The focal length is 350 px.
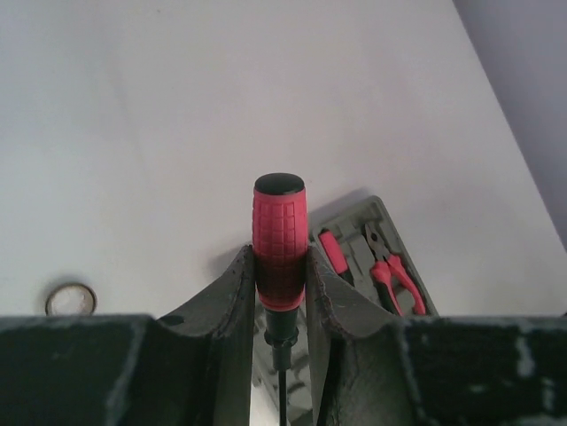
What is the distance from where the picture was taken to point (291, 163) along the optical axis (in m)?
0.467

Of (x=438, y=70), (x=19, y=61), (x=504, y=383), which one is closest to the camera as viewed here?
(x=504, y=383)

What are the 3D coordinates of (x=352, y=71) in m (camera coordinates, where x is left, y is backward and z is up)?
(-0.105, -0.545, 0.226)

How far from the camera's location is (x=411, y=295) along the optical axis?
0.466 m

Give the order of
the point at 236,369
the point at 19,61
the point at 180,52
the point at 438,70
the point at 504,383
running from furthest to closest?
the point at 438,70 > the point at 180,52 > the point at 19,61 > the point at 236,369 > the point at 504,383

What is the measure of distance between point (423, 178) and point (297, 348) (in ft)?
1.091

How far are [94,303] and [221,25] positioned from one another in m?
0.388

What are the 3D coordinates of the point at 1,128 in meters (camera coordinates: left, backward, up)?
(0.292, -0.350, 0.088)

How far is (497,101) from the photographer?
26.50 inches

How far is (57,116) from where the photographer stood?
372 millimetres

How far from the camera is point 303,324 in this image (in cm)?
40.5

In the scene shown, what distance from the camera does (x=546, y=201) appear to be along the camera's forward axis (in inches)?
27.17

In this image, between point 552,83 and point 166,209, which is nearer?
point 166,209

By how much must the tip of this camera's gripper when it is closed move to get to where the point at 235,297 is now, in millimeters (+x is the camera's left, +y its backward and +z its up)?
(11, 58, -4)

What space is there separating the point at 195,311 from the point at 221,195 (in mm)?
349

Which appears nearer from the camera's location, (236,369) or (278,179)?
(236,369)

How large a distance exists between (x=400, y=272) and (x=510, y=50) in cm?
53.2

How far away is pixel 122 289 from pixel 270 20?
1.383 feet

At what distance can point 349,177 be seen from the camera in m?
0.497

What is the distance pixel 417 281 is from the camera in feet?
1.543

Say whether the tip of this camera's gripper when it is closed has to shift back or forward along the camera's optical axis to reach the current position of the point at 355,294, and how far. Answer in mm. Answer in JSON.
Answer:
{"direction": "back", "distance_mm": 56}

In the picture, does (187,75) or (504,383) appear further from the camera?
(187,75)

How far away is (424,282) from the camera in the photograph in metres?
0.505

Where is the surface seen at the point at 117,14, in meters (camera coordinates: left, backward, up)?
(0.209, -0.423, 0.246)

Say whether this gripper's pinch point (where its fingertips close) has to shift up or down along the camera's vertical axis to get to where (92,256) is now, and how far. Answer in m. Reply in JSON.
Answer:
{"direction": "down", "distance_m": 0.025}

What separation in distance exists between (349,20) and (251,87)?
23.5cm

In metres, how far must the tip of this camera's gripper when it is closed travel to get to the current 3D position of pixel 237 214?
0.280
